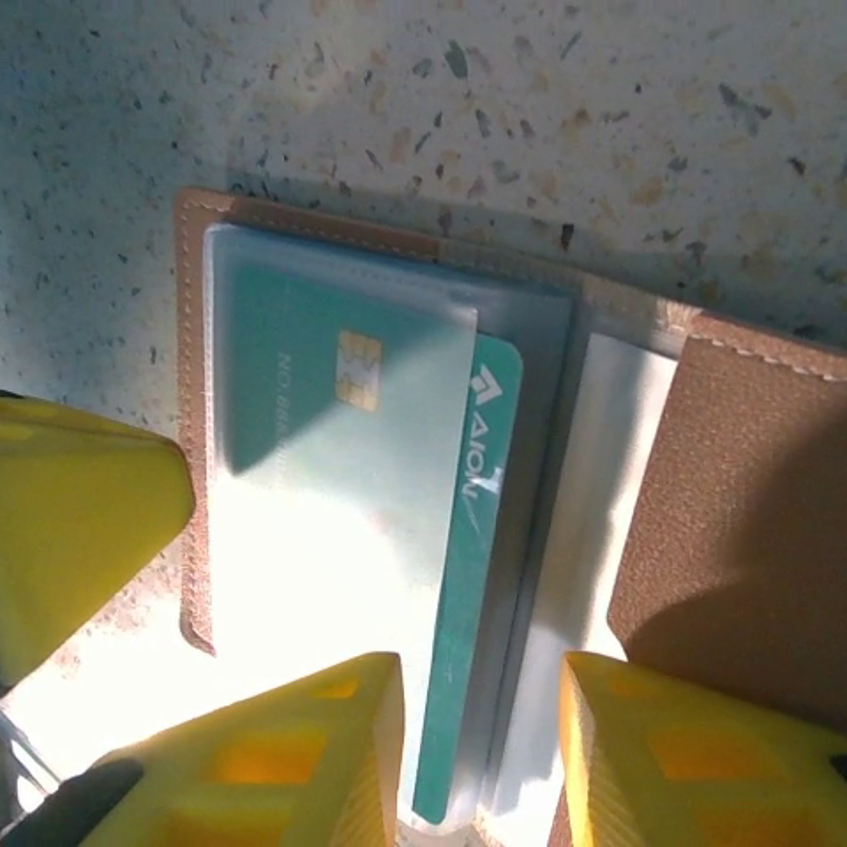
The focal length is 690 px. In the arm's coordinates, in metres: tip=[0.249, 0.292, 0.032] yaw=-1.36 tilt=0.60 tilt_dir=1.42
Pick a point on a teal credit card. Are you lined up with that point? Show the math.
Teal credit card: pixel (496, 366)
Where the gripper would land if lowered straight down: (524, 644)
Error right in the image ≈ -0.001 m
Error up in the image ≈ 0.042 m
Image right, in the arm's axes = (cos(yaw), sin(yaw)) = (cos(-1.36), sin(-1.36)) = (0.209, -0.978)
Image up, in the arm's axes = (-sin(yaw), cos(yaw)) = (0.978, 0.209)
Move = error right × image right + error up × image up = -0.001 × (0.209, -0.978) + 0.042 × (0.978, 0.209) = (0.041, 0.010) m
New position = tip + move = (0.249, 0.292) + (0.041, 0.010) = (0.290, 0.302) m
Length of the move = √(0.041² + 0.010²) = 0.042 m
Lined up (within 0.02 m)? 0.042 ≥ 0.02, so no
